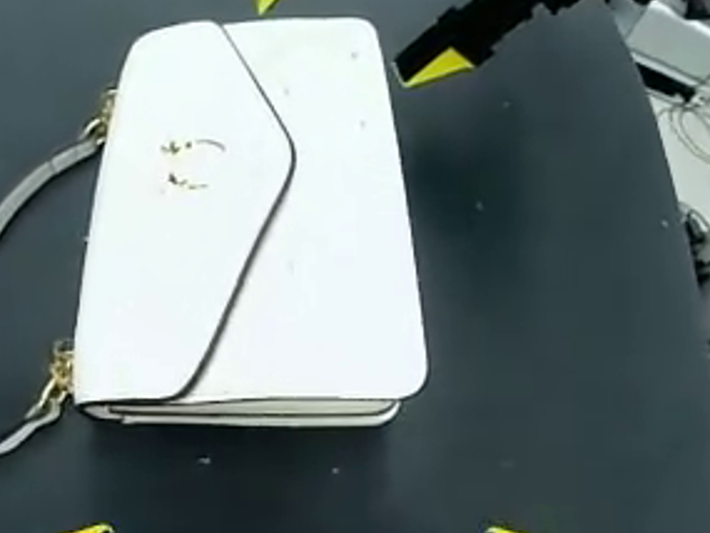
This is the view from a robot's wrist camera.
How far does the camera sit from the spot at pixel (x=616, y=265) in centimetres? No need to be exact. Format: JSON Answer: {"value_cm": 29}
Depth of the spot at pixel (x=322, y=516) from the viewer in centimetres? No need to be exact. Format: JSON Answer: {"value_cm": 21}
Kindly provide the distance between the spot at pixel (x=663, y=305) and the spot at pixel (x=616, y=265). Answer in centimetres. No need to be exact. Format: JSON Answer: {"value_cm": 4}
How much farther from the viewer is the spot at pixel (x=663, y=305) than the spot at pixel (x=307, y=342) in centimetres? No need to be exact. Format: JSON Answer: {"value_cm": 10}
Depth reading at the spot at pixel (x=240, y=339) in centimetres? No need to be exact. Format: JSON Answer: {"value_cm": 18}
